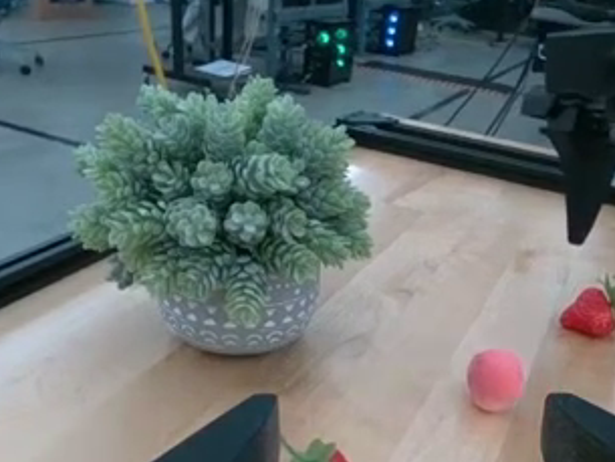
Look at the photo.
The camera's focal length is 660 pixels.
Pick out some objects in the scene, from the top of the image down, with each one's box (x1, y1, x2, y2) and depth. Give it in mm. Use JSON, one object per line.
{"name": "black computer tower", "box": [367, 6, 419, 56], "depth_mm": 4331}
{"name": "black computer tower", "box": [304, 20, 355, 87], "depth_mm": 3897}
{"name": "potted green plant", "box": [71, 79, 371, 355], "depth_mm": 301}
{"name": "pink ball", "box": [468, 349, 524, 412], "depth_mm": 342}

